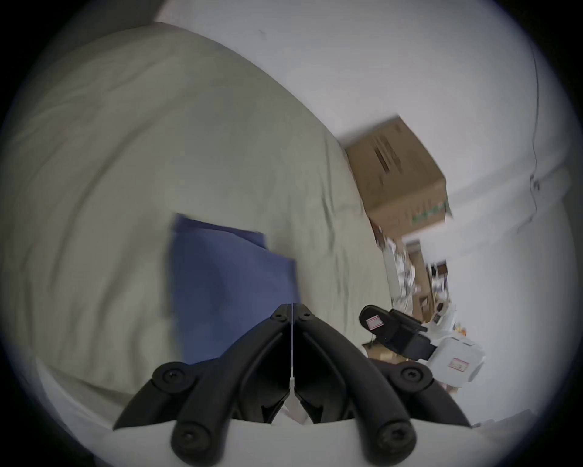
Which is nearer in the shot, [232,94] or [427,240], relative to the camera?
[232,94]

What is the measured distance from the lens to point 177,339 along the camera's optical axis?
0.139 metres

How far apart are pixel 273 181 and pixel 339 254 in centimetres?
26.7

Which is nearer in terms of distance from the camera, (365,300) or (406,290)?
(365,300)

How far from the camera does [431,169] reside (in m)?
0.676

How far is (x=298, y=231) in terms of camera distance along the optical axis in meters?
0.367

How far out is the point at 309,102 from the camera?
2.752ft

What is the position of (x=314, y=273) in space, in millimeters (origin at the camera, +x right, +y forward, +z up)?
(49, 358, -83)

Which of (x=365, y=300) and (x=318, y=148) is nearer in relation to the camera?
(x=365, y=300)

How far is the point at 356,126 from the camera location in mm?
999

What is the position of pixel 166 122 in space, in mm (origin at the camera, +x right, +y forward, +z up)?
(-213, 201, 189)

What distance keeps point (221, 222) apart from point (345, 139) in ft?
3.933

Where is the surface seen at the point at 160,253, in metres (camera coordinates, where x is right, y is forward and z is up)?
(-0.149, 0.159, -0.022)

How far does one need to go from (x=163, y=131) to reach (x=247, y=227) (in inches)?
8.65

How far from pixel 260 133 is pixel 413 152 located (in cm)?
90.0

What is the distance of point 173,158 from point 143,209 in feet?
0.312

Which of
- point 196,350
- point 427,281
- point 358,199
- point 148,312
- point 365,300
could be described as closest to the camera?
point 148,312

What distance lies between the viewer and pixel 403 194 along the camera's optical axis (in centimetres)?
77.7

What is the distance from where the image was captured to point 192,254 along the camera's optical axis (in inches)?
7.44

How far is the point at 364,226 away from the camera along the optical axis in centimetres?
77.7

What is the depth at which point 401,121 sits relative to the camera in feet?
2.830

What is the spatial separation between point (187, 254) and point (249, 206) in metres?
0.135

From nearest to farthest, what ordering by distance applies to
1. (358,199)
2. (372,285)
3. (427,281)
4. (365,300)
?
(365,300), (372,285), (358,199), (427,281)
